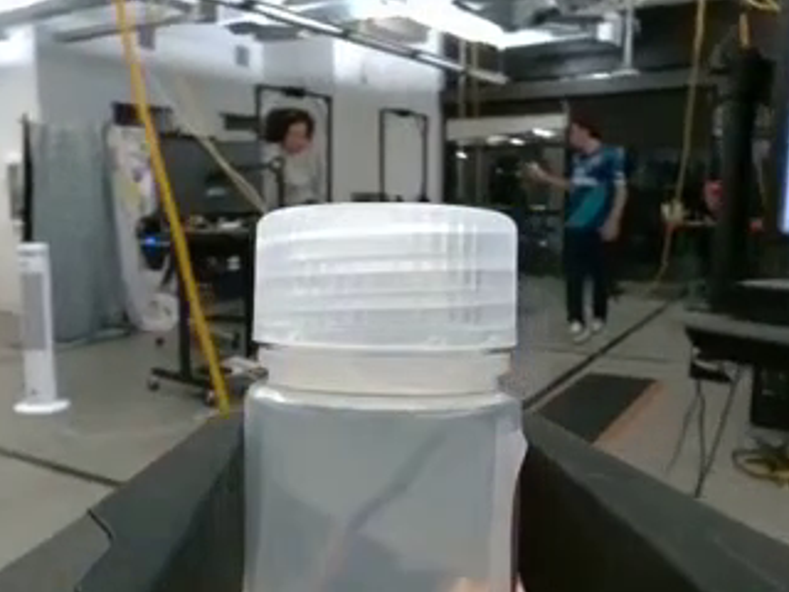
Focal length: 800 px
Please check if the white cap's width goes beyond 3.4 cm. True or false? Answer: False.
What's the physical length of the white cap? Answer: Best guess, 3.2 cm.
How far does the bottle @ (x=383, y=435) lie from the point of view of this shot? Answer: 9.1 cm, roughly.
